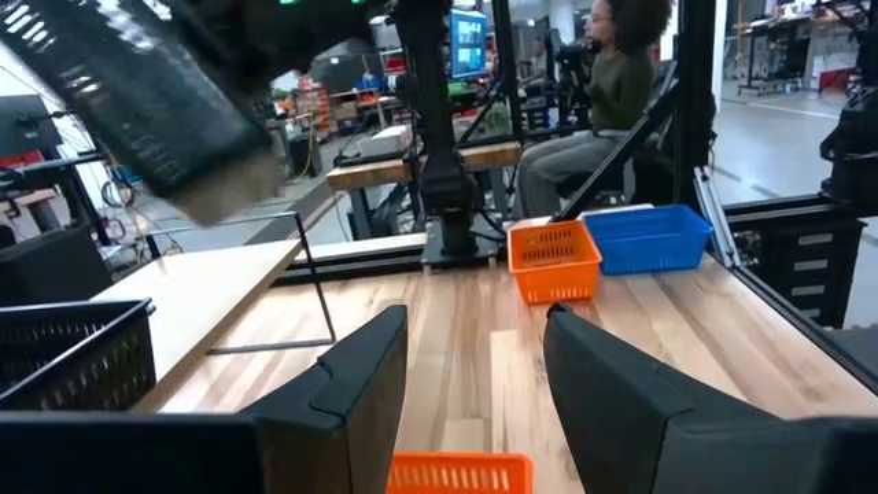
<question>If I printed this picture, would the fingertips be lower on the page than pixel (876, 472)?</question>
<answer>No.</answer>
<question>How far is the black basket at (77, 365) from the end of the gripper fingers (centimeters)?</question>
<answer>24.3 cm.</answer>
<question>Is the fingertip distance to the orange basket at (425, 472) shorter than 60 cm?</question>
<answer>yes</answer>
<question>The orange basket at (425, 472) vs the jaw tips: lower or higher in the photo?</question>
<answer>Lower.</answer>
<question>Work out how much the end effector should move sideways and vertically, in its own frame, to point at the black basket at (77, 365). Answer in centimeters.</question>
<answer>Left 20.5 cm and down 8.2 cm.</answer>
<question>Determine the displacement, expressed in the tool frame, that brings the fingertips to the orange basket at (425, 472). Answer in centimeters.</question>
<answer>Left 2.2 cm, down 20.6 cm and forward 15.1 cm.</answer>
